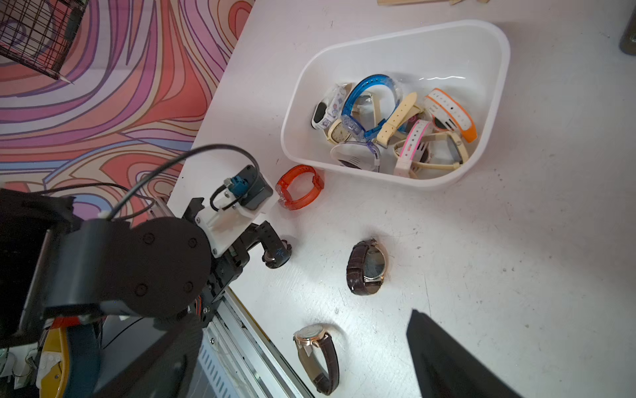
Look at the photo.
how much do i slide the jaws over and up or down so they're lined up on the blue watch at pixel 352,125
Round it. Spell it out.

right six centimetres, up four centimetres

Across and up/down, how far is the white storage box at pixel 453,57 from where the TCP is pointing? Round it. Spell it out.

right seventeen centimetres, up eleven centimetres

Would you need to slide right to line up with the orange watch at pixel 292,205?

no

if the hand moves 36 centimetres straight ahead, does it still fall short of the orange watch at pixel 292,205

no

